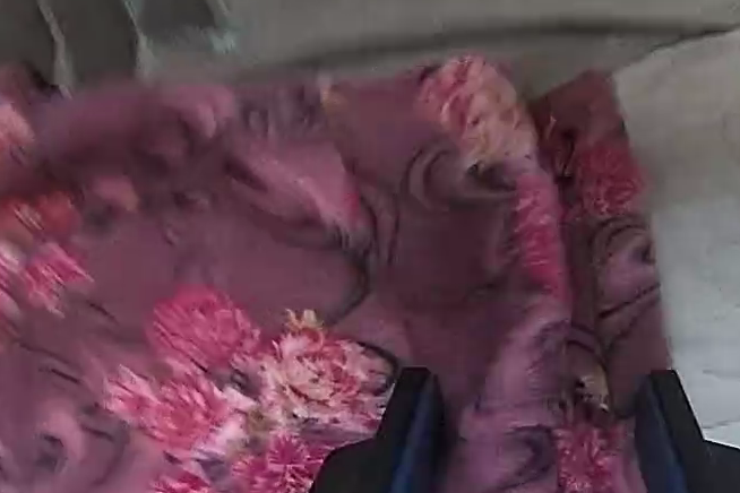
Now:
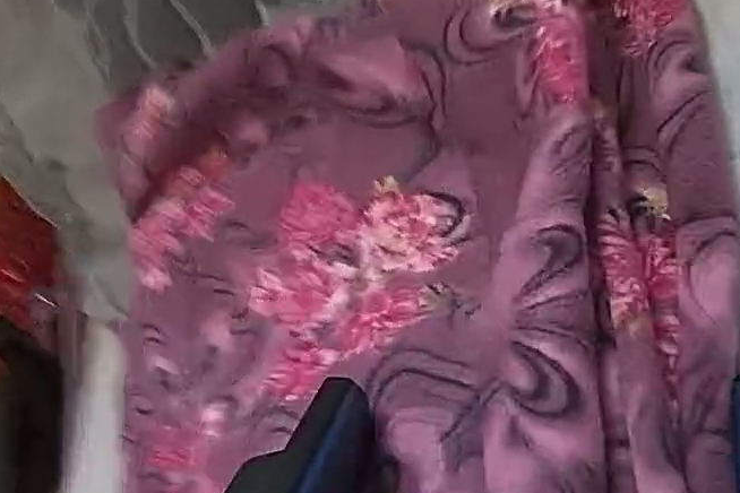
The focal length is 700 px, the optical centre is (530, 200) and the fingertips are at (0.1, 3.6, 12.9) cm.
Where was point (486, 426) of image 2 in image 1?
out of view
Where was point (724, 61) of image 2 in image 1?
[664, 244]
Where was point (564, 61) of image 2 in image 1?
[547, 243]
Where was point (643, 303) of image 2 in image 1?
out of view
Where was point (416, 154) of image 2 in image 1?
[343, 292]
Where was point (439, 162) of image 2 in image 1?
[368, 306]
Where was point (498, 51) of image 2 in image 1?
[469, 211]
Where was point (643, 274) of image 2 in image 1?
[587, 467]
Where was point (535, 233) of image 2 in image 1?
[511, 429]
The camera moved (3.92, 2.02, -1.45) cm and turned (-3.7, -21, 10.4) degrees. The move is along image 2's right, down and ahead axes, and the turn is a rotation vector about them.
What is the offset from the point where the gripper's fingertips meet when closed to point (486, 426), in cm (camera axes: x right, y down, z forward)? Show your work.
Match in image 1: out of view, so can't triangulate
Estimated depth ≈ 10.5 cm
Right of the camera = (x - centre x) × depth / focal length = (486 - 530) × 10.5 / 700 = -0.7 cm
Down from the camera = (y - centre y) × depth / focal length = (426 - 200) × 10.5 / 700 = 3.4 cm
Offset = (right, down, depth) - fingertips = (-0.7, 3.4, 10.5) - (0.1, 3.6, 12.9) = (-0.8, -0.2, -2.4) cm
Between the fingers? yes
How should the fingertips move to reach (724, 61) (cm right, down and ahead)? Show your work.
Match in image 1: (664, 244)
Lens distortion: small
With the camera's turn undone = (664, 244) rotated by (3.7, 21, -10.4) degrees = (966, 147)
Parallax in x = 966 - 724 = 242 px
Pixels from centre = 966 - 530 = 436 px
Depth = (focal length × move right - pixels from centre × move ahead) / parallax = (700 × 3.92 - 436 × (-1.45)) / 242 = (2744 - (-632.2)) / 242 = 3376.2 / 242 = 14.0 cm
Right of the camera ≈ 4.0 cm
Down from the camera ≈ -2.9 cm
Offset = (right, down, depth) - fingertips = (4.0, -2.9, 14.0) - (0.1, 3.6, 12.9) = (3.9, -6.5, 1.1) cm
Between the fingers? no
